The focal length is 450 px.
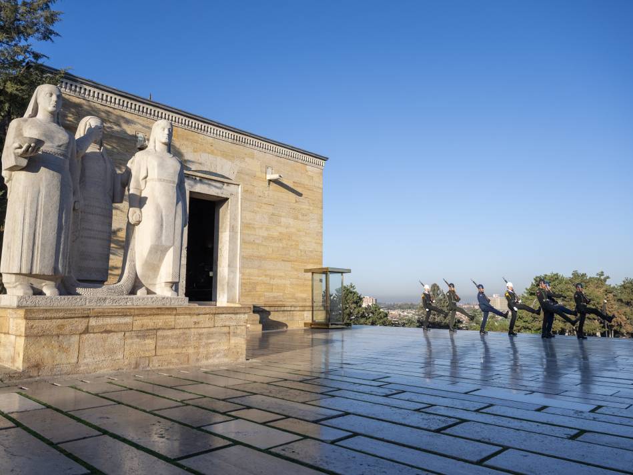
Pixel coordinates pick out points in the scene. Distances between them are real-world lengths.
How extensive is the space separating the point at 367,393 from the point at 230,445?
2.00m

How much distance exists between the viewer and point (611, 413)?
3859mm

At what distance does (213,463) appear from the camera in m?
2.52

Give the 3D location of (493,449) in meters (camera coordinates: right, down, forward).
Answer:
(1.11, 1.33, 2.82)

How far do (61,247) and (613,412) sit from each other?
614 cm

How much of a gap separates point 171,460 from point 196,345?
13.3 feet

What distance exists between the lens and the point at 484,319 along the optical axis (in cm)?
1346

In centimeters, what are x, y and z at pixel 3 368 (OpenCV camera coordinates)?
(-349, 146, 498)

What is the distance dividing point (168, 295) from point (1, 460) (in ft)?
13.4

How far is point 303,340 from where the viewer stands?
11.2 meters

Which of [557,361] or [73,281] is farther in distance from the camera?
[557,361]

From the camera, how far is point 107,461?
2.52 meters

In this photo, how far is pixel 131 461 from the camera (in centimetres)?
253

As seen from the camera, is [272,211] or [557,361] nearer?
[557,361]

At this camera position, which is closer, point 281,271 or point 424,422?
point 424,422

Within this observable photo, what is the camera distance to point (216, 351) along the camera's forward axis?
669 centimetres

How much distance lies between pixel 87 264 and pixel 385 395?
4490 mm

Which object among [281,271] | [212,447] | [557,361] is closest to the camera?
[212,447]

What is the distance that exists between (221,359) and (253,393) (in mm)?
2356

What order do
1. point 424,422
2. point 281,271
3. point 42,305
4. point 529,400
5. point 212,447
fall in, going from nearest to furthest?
point 212,447
point 424,422
point 529,400
point 42,305
point 281,271

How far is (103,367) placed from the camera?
218 inches

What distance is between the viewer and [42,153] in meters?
5.46

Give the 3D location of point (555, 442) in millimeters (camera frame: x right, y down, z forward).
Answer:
(1588, 1364, 2995)
